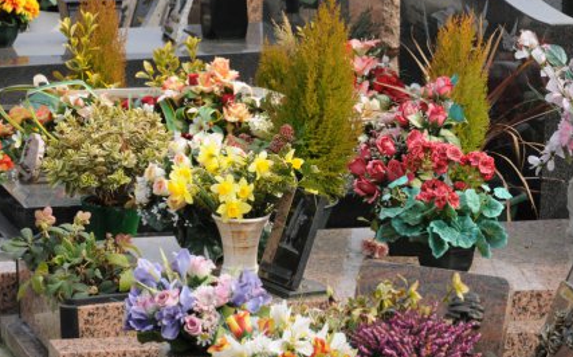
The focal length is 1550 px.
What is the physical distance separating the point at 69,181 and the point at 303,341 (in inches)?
104

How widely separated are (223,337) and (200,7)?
7.82 metres

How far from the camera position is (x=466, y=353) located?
4.44 metres

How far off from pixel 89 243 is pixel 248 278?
139 centimetres

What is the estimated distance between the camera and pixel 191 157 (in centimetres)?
564

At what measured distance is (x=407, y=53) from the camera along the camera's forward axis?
9.35 m

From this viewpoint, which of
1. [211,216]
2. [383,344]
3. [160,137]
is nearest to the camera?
[383,344]

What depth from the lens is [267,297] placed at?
4.30 metres

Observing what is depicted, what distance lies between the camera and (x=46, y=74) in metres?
10.1

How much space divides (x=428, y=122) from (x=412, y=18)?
10.6ft

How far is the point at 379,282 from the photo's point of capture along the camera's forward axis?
16.3 feet

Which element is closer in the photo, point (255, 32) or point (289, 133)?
point (289, 133)

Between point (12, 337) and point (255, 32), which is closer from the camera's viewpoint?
point (12, 337)

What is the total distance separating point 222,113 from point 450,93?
1.36 meters

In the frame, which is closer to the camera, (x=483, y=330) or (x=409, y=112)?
(x=483, y=330)

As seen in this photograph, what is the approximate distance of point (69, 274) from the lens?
541 centimetres

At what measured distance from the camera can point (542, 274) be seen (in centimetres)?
601

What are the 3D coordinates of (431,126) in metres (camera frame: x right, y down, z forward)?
(0.59, -0.21, 6.28)

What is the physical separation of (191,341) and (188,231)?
4.54 feet

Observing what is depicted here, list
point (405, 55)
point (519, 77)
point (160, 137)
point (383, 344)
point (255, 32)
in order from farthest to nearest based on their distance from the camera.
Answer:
1. point (255, 32)
2. point (405, 55)
3. point (519, 77)
4. point (160, 137)
5. point (383, 344)

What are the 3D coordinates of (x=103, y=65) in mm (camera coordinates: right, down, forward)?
(-1050, -652, 8932)

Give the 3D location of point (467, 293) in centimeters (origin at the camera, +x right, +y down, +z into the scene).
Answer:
(56, 35, 476)

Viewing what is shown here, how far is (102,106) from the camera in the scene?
277 inches
